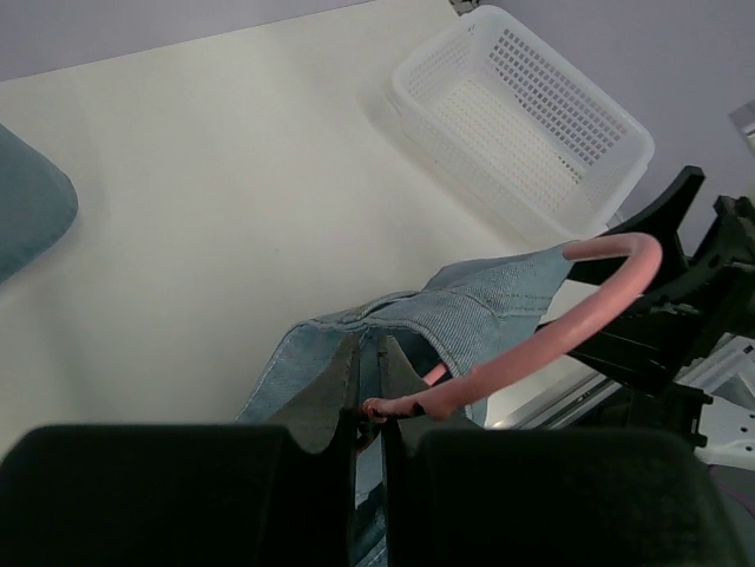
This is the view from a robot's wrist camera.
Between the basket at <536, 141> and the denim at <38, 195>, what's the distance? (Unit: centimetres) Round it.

approx. 70 cm

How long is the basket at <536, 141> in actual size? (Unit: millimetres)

approx. 353 mm

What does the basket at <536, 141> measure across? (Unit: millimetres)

approx. 251 mm

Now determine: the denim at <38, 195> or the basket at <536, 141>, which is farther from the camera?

the basket

